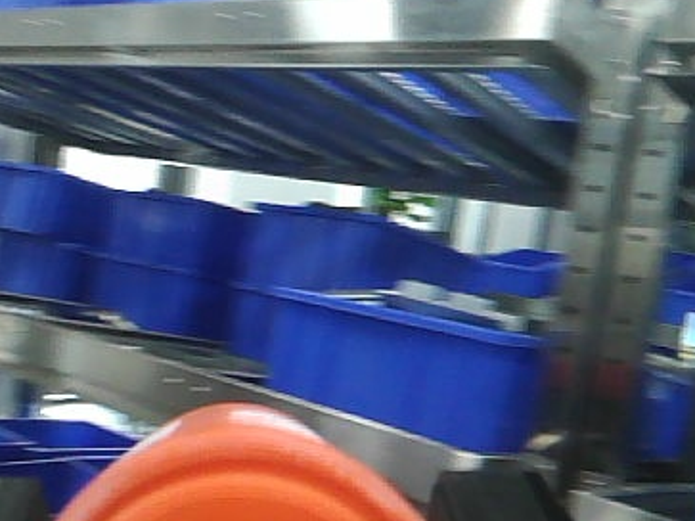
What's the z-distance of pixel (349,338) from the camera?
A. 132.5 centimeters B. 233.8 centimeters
A
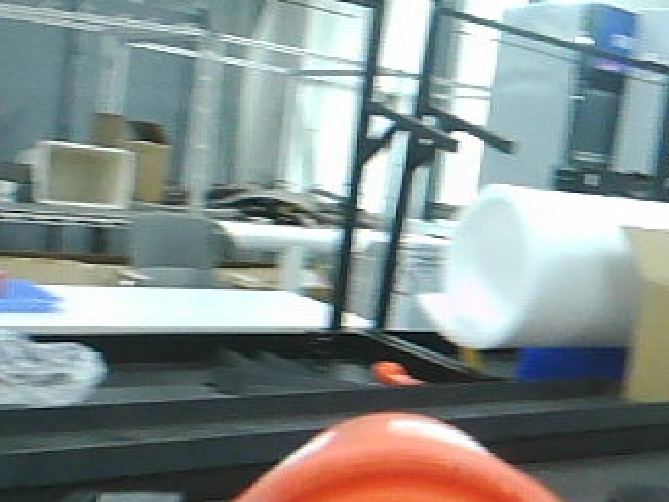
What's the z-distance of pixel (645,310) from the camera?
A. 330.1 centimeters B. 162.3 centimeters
B
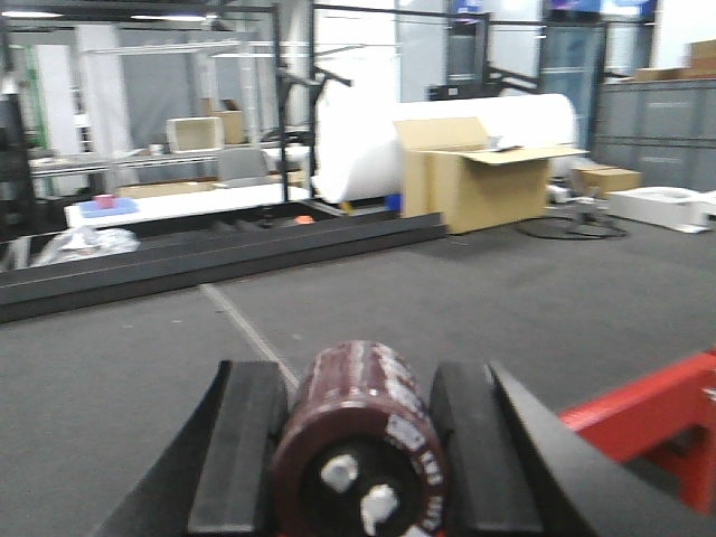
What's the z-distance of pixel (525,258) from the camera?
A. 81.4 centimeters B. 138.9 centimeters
B
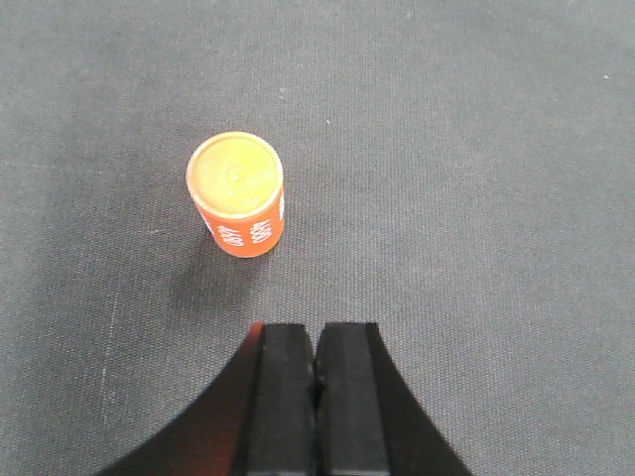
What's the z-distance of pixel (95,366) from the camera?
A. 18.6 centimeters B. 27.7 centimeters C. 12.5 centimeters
B
